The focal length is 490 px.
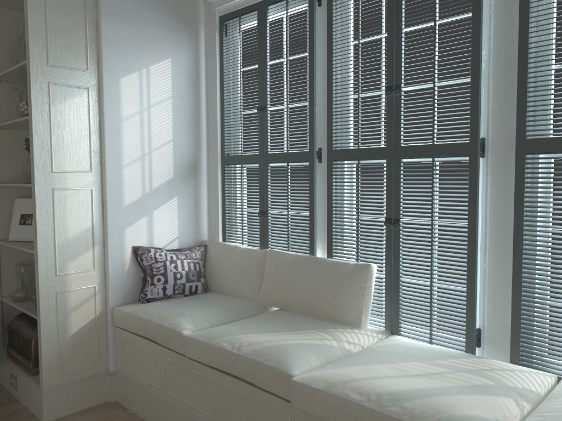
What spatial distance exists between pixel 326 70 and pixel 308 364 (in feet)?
5.40

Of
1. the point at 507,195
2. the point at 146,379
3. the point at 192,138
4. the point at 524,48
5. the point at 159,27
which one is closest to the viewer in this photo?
the point at 524,48

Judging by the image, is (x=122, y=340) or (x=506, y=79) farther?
(x=122, y=340)

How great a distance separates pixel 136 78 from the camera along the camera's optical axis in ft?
10.3

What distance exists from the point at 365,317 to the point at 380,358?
0.43 m

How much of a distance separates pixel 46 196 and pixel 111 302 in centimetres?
77

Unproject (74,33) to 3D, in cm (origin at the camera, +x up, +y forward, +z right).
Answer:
(105, 288, -122)

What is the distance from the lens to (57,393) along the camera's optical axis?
289 cm

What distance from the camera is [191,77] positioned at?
11.3ft

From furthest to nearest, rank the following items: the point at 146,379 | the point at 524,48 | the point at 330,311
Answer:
the point at 146,379
the point at 330,311
the point at 524,48

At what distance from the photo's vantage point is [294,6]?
2972 mm

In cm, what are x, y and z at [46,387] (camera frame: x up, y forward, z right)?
(-104, 285, -137)

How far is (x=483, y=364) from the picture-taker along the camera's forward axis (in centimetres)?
199

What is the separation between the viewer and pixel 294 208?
298 cm

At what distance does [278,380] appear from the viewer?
205cm

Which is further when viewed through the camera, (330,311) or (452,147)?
(330,311)

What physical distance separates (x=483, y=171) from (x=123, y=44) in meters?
2.26

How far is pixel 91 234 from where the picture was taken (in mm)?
3007

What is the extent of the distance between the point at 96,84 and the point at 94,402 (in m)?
1.98

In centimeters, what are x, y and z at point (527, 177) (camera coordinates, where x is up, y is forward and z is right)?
(14, 203, 103)

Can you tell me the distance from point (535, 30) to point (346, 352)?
5.25ft

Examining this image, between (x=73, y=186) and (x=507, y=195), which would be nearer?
(x=507, y=195)

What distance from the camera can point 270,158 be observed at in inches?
121
